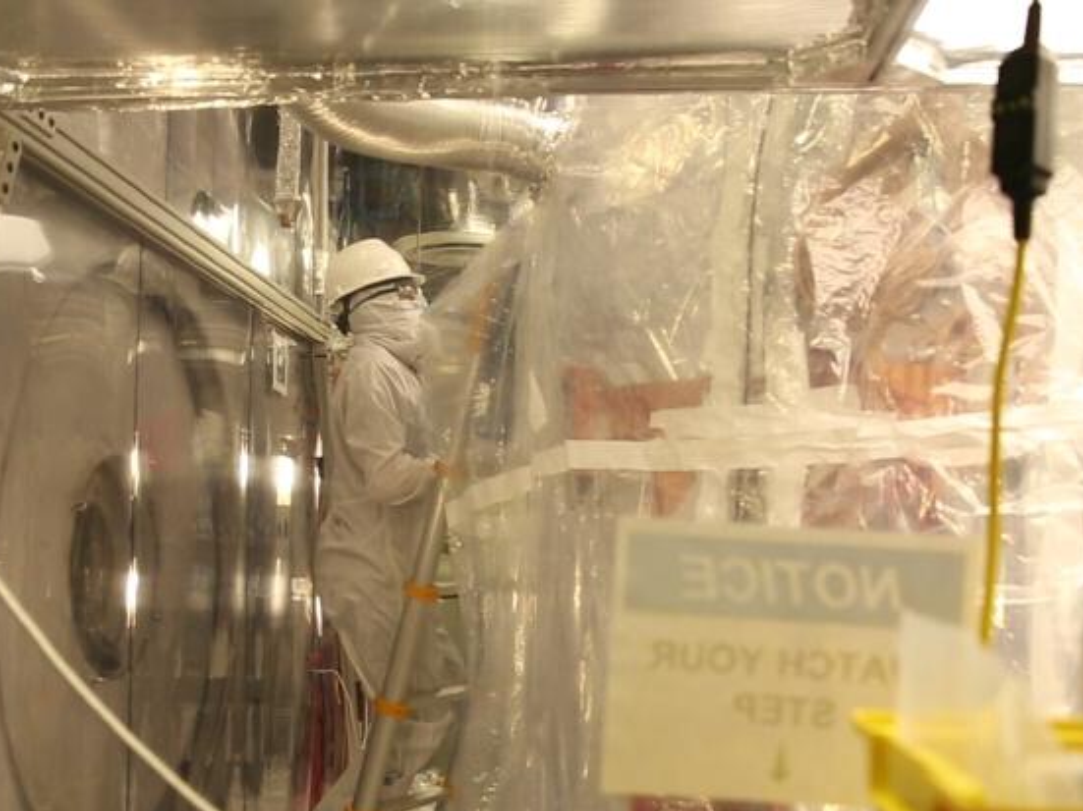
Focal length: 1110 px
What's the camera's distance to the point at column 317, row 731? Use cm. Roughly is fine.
325 cm
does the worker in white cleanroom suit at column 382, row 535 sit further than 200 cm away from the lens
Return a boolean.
true
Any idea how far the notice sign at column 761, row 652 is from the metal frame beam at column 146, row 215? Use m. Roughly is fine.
1.56 m
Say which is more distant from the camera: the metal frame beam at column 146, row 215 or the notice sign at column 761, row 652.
the metal frame beam
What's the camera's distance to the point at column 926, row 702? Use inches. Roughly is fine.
35 in
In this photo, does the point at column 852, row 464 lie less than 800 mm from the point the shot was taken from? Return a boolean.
false
